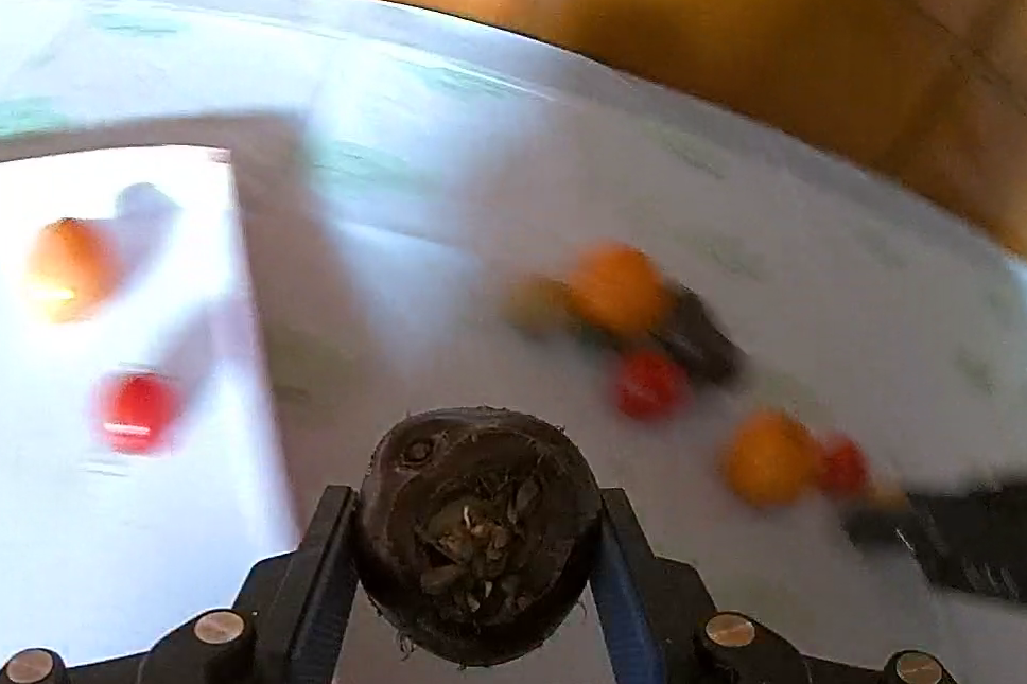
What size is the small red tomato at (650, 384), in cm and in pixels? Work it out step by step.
Physical span ≈ 2.9 cm
Endpoints: (650, 349), (650, 420)
Span in the image = 420 - 349 = 71 px
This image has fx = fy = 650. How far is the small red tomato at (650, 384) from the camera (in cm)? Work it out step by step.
Depth = focal length * physical span / span in the image = 650 * 2.9 / 71 = 26.5 cm
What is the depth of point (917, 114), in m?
0.486
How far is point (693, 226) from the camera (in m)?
0.366
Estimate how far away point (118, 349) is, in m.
0.206
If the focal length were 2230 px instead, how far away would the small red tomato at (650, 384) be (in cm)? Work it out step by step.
Depth = focal length * physical span / span in the image = 2230 * 2.9 / 71 = 91.1 cm
